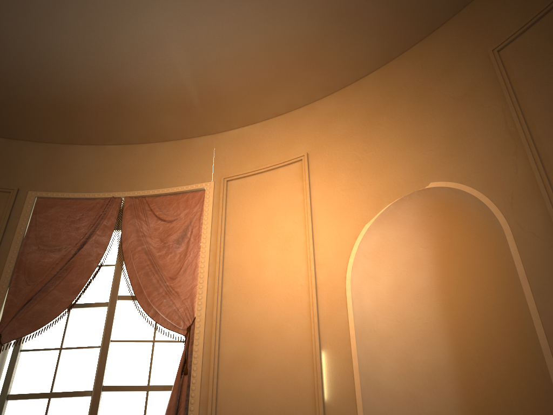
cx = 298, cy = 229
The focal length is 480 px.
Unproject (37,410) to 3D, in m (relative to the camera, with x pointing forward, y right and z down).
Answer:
(3.08, -1.68, 1.17)

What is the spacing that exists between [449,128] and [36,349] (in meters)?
3.07

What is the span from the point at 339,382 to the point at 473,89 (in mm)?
1815

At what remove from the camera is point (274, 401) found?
8.74ft

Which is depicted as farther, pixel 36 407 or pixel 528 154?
pixel 36 407

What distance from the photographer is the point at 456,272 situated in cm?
289

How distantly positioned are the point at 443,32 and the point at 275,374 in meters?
2.40

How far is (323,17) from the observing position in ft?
10.0

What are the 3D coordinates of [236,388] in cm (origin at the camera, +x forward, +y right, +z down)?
(278, -36, 92)

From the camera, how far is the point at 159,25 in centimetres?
306

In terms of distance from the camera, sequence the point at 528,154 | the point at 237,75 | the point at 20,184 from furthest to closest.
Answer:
the point at 20,184
the point at 237,75
the point at 528,154

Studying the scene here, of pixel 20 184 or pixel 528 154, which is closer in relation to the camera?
pixel 528 154

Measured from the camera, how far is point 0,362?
3.21 m

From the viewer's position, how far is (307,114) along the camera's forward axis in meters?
3.64

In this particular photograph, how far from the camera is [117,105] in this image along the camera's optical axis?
362 cm

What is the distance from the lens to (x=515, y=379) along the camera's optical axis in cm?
243

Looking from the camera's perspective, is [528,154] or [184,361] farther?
[184,361]

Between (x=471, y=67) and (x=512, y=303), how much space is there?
1.39m

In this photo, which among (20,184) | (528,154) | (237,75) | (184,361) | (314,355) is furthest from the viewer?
(20,184)

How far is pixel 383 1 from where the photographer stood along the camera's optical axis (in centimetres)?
298

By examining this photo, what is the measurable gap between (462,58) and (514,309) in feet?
5.01

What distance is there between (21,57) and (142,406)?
2447 millimetres

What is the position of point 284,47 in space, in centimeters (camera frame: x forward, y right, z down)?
(324, -10, -123)
